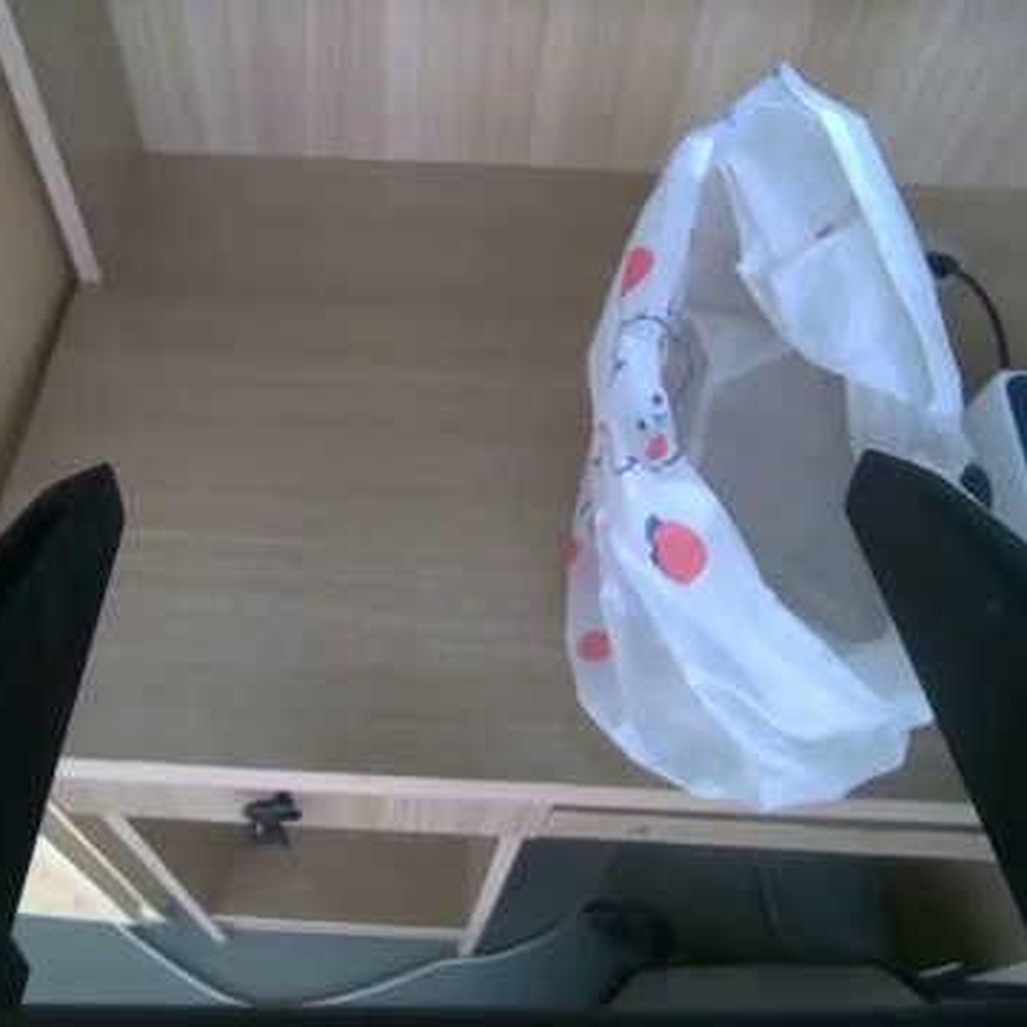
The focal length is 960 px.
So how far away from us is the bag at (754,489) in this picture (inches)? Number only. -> 21.5
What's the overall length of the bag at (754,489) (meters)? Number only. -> 0.334
